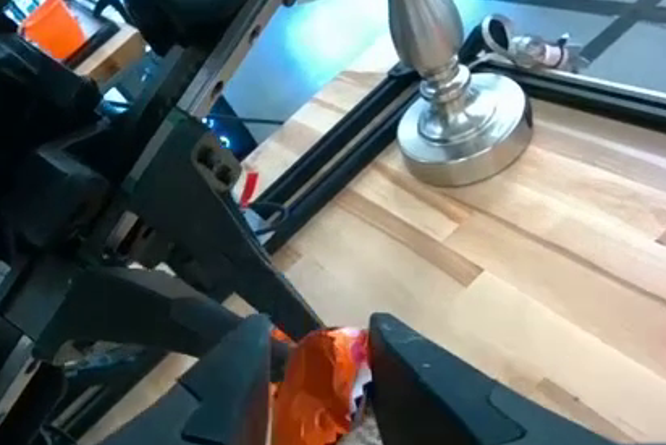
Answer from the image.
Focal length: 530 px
What planar nudge makes the fingers point straight at the orange wrapper @ (311, 421)? -> Left: 0.2in, then down: 0.4in
